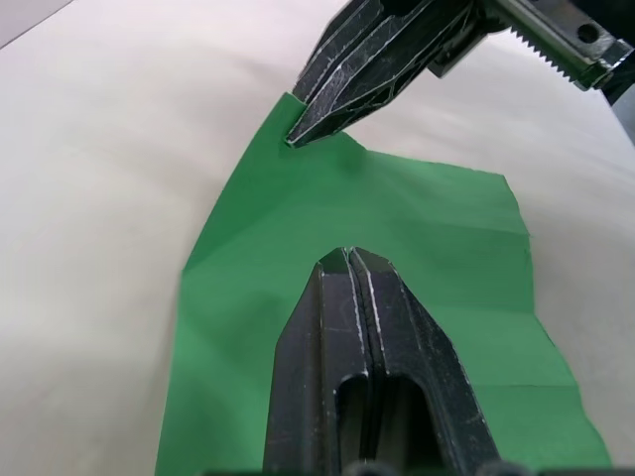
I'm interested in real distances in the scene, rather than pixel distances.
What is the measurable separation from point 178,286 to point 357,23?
0.11 m

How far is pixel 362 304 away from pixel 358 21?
98 millimetres

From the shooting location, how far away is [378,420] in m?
0.06

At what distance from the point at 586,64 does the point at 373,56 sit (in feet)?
0.21

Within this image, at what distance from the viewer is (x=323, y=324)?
0.06 m

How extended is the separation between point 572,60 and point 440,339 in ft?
0.34

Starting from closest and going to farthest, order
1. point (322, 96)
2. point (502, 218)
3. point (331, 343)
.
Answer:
point (331, 343), point (322, 96), point (502, 218)

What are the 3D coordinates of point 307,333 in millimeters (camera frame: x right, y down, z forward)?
(-2, 16, 66)

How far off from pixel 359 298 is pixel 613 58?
0.350 ft

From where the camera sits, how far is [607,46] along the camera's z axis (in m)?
0.11

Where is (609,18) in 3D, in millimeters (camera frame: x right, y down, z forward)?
(83, -62, 110)

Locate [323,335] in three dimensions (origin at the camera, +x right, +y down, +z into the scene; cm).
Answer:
(0.1, 1.6, 6.2)

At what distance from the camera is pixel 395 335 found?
63mm

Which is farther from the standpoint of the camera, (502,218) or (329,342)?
(502,218)

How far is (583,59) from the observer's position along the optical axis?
0.11m

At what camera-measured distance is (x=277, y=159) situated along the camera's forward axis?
145mm

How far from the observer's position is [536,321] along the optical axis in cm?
16.6

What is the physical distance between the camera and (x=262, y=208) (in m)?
0.15

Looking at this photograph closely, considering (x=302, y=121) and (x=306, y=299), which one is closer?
(x=306, y=299)

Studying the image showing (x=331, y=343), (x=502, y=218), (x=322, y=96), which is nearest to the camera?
(x=331, y=343)

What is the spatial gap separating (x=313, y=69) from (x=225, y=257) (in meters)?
0.07

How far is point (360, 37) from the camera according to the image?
12.3cm

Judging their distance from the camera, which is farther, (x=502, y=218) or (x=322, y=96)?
(x=502, y=218)
